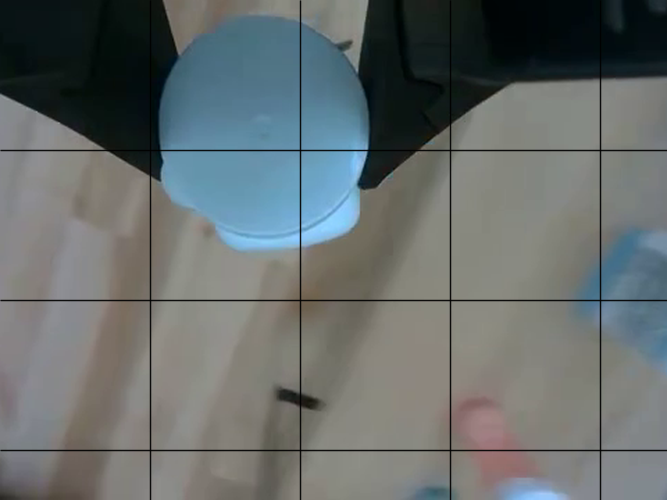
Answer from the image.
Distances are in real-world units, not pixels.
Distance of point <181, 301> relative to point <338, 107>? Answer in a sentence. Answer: Between point <338, 107> and point <181, 301>, the distance is 31.4cm.
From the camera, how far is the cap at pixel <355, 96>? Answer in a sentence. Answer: The cap at pixel <355, 96> sits 8.1cm from the camera.
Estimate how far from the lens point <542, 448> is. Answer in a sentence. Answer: Relative to the camera, point <542, 448> sits at a depth of 23.5cm.
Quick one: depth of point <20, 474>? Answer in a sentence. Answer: Point <20, 474> has a depth from the camera of 39.7cm.
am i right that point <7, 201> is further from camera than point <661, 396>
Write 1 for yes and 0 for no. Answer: 1
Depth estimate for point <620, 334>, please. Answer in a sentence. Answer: The distance between the lens and point <620, 334> is 19.6cm.
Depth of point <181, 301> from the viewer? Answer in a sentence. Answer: The scene depth at point <181, 301> is 36.0cm.
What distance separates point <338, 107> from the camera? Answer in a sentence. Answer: Point <338, 107> sits 8.0cm from the camera.
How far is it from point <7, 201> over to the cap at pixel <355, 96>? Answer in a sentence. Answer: The Euclidean distance from point <7, 201> to the cap at pixel <355, 96> measures 35.5cm.
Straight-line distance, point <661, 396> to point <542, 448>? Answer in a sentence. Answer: A string stretched from point <661, 396> to point <542, 448> would measure 6.4cm.
